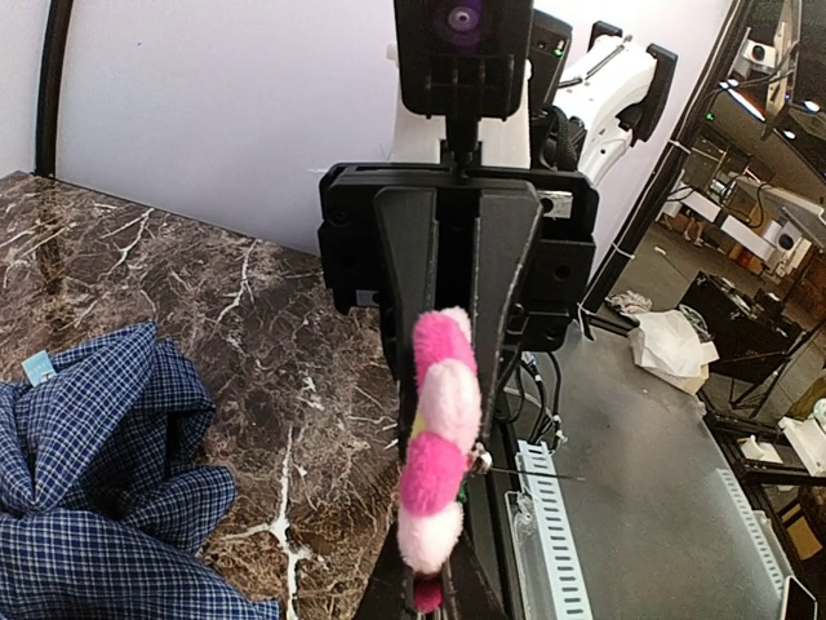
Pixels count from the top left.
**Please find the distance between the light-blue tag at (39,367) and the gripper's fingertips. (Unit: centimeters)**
26.6

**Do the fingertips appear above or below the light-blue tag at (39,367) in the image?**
below

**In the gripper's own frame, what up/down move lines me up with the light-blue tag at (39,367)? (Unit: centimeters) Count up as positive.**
-3.4

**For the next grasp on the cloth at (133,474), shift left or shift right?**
left

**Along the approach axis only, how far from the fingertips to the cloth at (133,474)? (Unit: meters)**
0.115

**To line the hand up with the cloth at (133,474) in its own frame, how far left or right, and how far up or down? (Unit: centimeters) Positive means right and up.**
-18.7, -11.5

